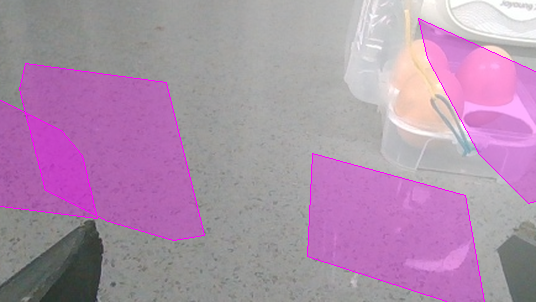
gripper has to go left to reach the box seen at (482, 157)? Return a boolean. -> False
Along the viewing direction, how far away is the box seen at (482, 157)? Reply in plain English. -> The depth is 31.8 cm.
